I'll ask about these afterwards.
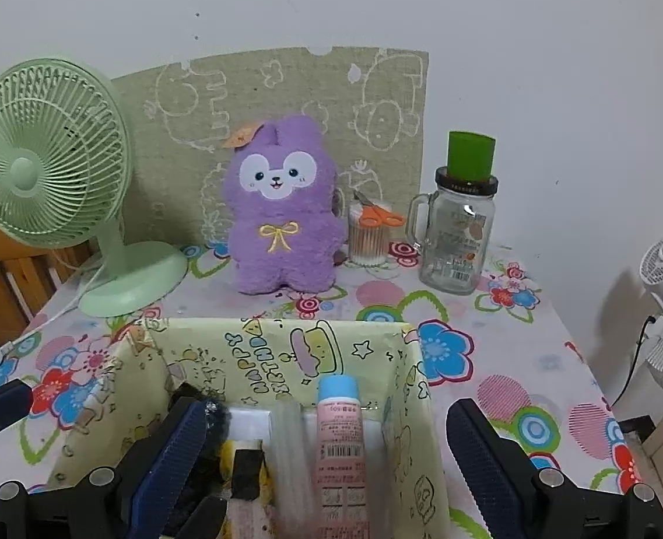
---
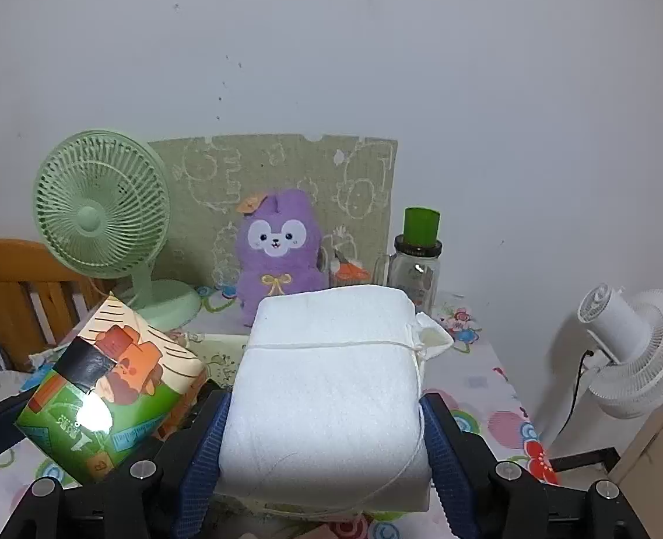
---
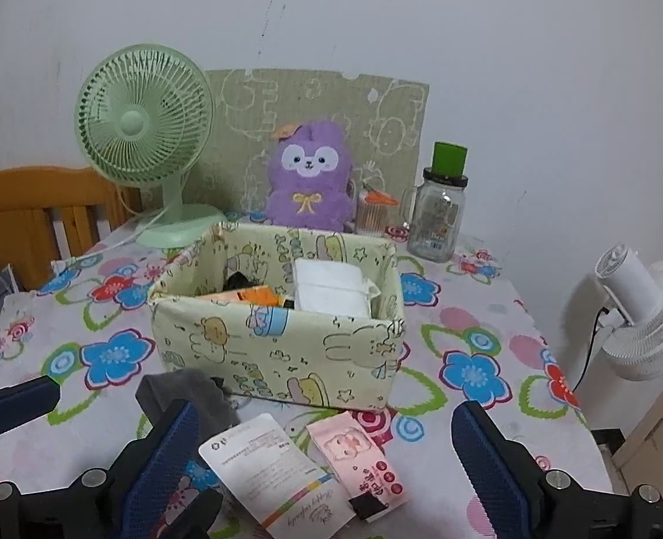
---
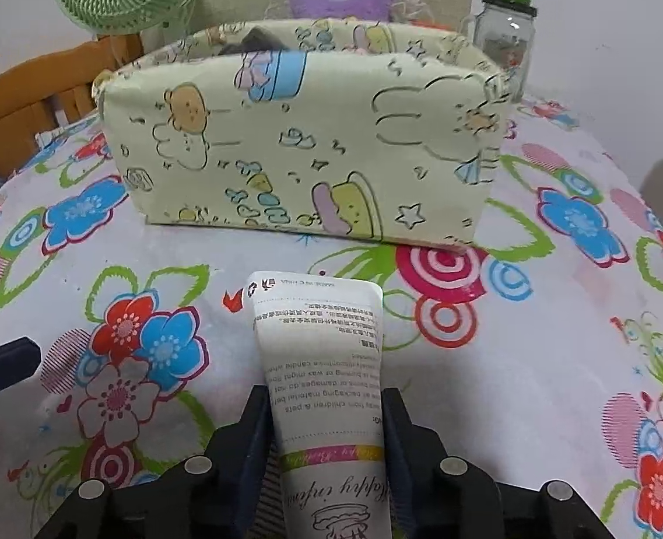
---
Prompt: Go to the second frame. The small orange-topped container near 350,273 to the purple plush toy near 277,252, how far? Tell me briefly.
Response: Best guess: 11.7cm.

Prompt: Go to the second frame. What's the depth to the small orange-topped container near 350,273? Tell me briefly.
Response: About 56.2cm.

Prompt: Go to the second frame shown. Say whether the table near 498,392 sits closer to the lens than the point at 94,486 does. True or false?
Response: false

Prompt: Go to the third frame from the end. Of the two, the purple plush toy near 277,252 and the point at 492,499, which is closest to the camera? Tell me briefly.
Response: The point at 492,499 is closest.

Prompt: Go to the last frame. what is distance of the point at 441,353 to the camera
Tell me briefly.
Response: Depth: 14.4cm.

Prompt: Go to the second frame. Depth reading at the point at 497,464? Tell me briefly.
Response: The point at 497,464 sits about 7.0cm away.

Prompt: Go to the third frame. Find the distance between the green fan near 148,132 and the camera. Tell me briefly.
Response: About 41.8cm.

